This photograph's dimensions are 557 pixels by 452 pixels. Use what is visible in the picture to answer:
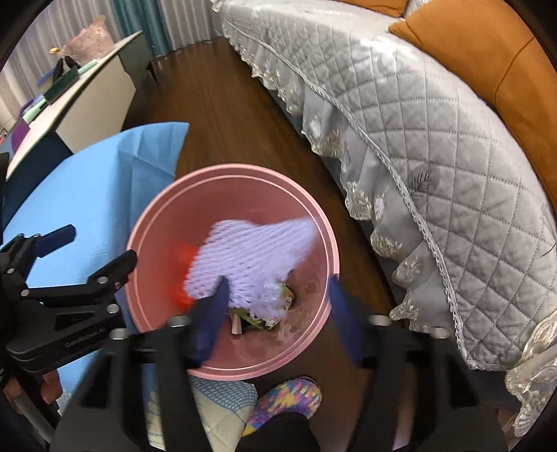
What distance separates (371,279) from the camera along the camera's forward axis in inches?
18.25

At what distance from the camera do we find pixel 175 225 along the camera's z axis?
28.1 centimetres

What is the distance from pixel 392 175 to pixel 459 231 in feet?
0.40

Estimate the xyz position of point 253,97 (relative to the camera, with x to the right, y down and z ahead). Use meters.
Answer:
(-0.105, -0.550, 0.780)

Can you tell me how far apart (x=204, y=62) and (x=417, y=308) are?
1.63 m

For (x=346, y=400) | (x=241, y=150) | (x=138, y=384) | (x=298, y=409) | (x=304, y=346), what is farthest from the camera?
(x=241, y=150)

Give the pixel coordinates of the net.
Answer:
(251,257)

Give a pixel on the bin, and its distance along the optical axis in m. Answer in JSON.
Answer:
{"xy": [157, 216], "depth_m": 0.249}

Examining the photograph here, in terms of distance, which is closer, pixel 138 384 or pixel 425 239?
pixel 138 384

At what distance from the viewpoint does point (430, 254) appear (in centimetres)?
22.6

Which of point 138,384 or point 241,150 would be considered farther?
point 241,150

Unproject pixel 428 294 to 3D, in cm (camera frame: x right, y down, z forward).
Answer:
(21.1, 9.4, 23.6)

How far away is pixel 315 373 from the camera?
385 mm

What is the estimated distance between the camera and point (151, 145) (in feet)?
1.04

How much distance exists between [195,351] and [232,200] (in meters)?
0.26

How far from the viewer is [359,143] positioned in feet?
0.98

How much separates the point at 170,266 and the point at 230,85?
938 mm

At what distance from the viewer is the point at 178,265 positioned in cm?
30.3

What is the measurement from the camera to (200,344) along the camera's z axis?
0.220ft
